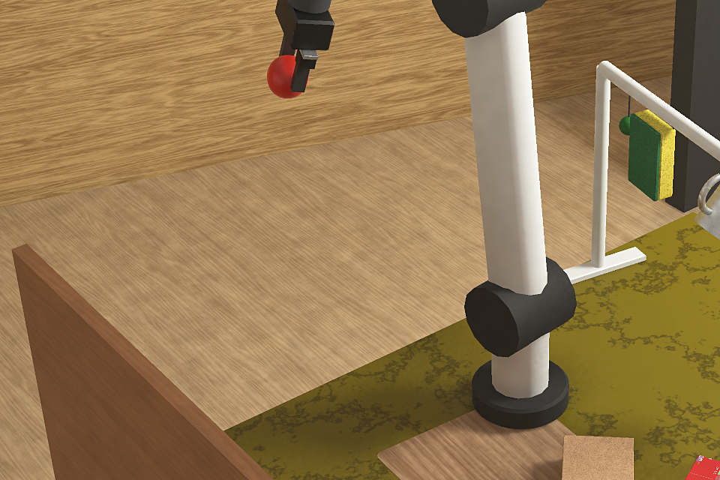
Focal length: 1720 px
Estimate the depth separation of the surface at column 394, row 1 relative to the surface at column 473, row 390. 6.7 feet
I'm checking: the surface at column 556, row 415 further than 10 feet from the camera? Write 1 for yes and 0 for no. 0
Estimate depth: the sponge @ column 651, row 154. 7.8 feet
What's the straight distance from the surface at column 563, row 176 over to the sponge @ column 651, row 154? 6.6 feet
Please give distance of the surface at column 473, row 390 from the surface at column 394, row 1. 7.3 feet
How far away does the surface at column 563, row 176 sit from the point where this was shot? 14.4 feet
Camera-to-surface at column 633, row 458 range? 7.4 feet
